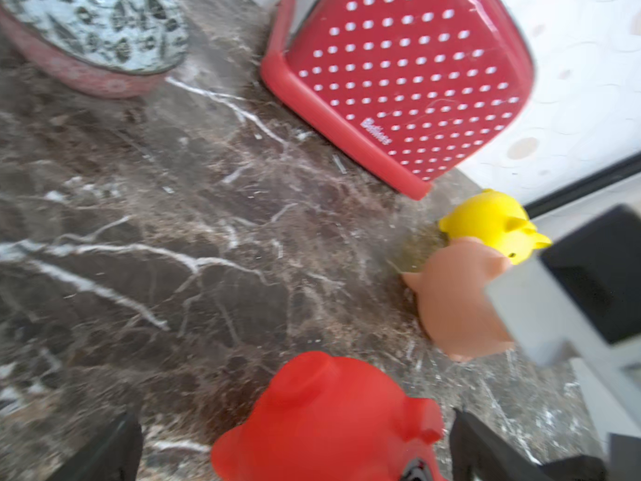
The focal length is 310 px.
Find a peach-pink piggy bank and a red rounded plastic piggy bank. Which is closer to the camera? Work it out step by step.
Peach-pink piggy bank: at (464, 326), depth ≈ 31.1 cm
Red rounded plastic piggy bank: at (333, 433), depth ≈ 13.7 cm
Comparison: 13.7 < 31.1
Closer to the camera: red rounded plastic piggy bank
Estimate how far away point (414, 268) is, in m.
0.409
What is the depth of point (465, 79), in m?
0.312
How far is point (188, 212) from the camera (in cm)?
24.0
